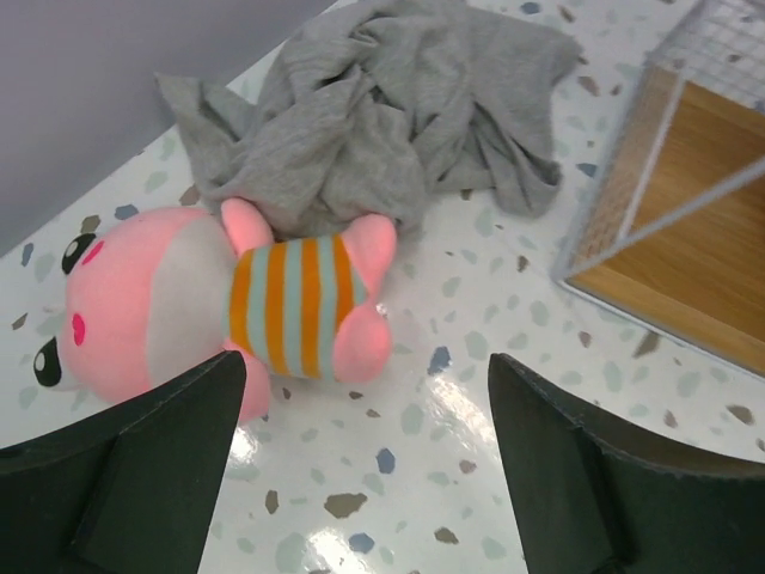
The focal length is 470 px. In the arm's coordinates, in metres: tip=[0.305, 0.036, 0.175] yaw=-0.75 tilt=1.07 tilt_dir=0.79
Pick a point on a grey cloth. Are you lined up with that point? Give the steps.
Grey cloth: pixel (395, 102)
Where the gripper would land if lowered vertically: (362, 379)
Offset right in the image ≈ 0.018 m
Offset up in the image ≈ 0.164 m
Image right, in the arm's axes = (cos(yaw), sin(yaw)) = (cos(-0.75), sin(-0.75)) = (0.732, -0.682)
Image up, in the arm's axes = (-sin(yaw), cos(yaw)) = (0.682, 0.732)
Move = offset right * image right + offset up * image up = 0.018 * (0.732, -0.682) + 0.164 * (0.682, 0.732) = (0.125, 0.108) m
Goal = tip + move = (0.305, 0.036) + (0.125, 0.108) = (0.430, 0.144) m
Length of the move = sqrt(0.125^2 + 0.108^2) = 0.165 m
Lined up (within 0.02 m)? 0.165 >= 0.02, so no
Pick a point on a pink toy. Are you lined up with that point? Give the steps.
Pink toy: pixel (176, 287)
Where the gripper would land if lowered vertically: (362, 379)
Offset right in the image ≈ -0.093 m
Offset up in the image ≈ 0.044 m
Image right, in the arm's axes = (cos(yaw), sin(yaw)) = (cos(-0.75), sin(-0.75)) = (0.732, -0.682)
Image up, in the arm's axes = (-sin(yaw), cos(yaw)) = (0.682, 0.732)
Move = offset right * image right + offset up * image up = -0.093 * (0.732, -0.682) + 0.044 * (0.682, 0.732) = (-0.038, 0.096) m
Goal = tip + move = (0.305, 0.036) + (-0.038, 0.096) = (0.267, 0.132) m
Length of the move = sqrt((-0.038)^2 + 0.096^2) = 0.103 m
Lined up (within 0.02 m)? 0.103 >= 0.02, so no
